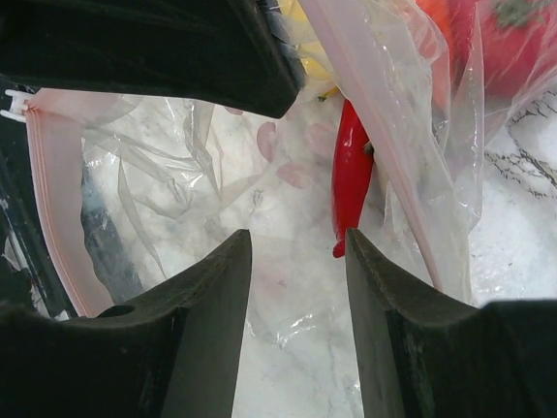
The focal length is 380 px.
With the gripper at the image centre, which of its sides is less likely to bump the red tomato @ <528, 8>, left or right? Left
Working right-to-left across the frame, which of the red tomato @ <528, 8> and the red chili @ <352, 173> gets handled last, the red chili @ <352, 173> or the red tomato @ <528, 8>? The red chili
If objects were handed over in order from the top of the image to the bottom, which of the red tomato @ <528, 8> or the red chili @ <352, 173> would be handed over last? The red chili
